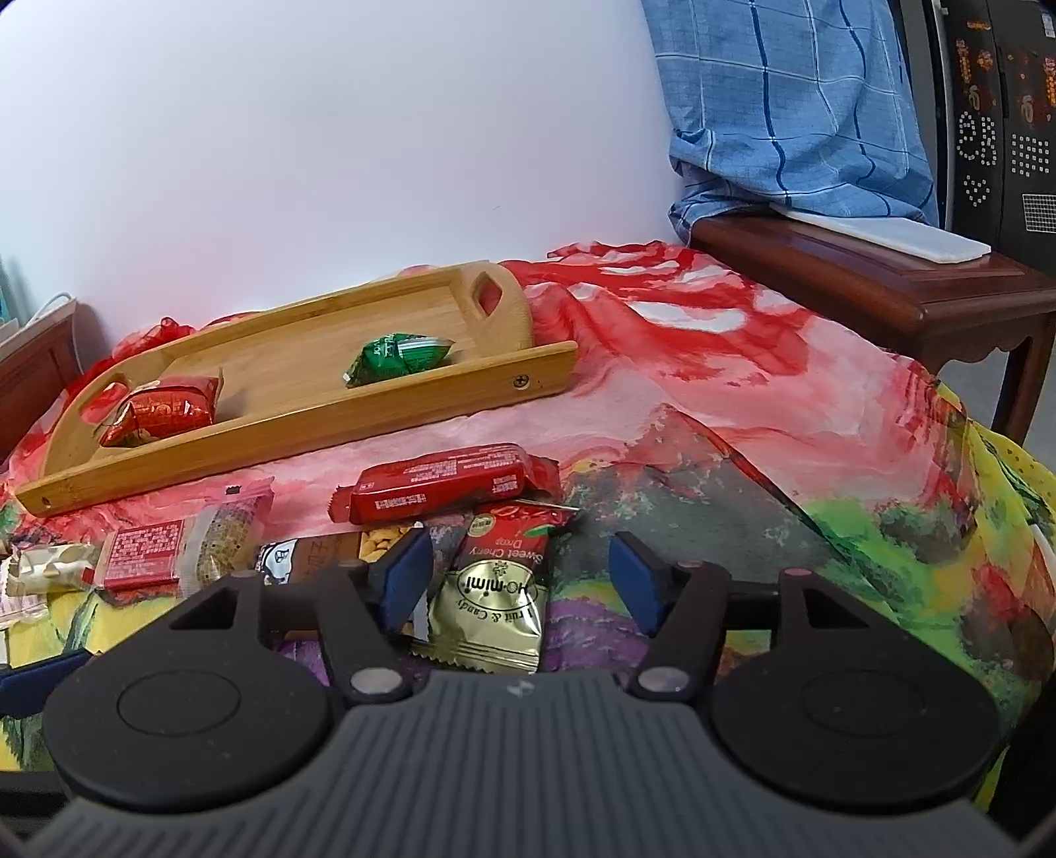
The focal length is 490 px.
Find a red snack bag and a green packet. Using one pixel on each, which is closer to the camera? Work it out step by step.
Red snack bag: at (420, 487), depth ≈ 18.3 cm
Green packet: at (394, 356), depth ≈ 26.1 cm
Compare the depths: 18.3 < 26.1
Answer: red snack bag
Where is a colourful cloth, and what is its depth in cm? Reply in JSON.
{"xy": [705, 383], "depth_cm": 26.1}
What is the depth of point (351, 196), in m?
0.587
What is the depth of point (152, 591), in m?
0.165
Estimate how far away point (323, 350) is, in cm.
35.1
